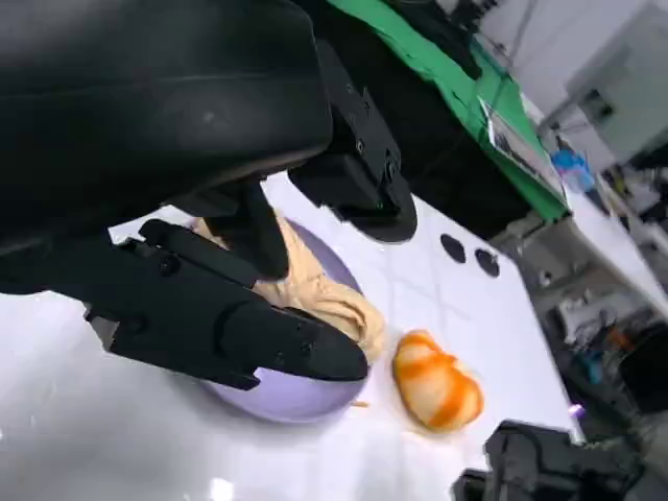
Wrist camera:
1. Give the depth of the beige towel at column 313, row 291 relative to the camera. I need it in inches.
Close to 12.8 inches.
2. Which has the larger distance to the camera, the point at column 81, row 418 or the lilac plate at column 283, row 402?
The farther one is the lilac plate at column 283, row 402.
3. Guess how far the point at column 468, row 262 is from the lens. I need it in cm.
Approximately 65.0 centimetres.
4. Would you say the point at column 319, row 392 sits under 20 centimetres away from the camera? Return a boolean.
False
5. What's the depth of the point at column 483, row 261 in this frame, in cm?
Depth: 67.9 centimetres.
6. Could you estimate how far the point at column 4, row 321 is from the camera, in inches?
That's 9.4 inches.
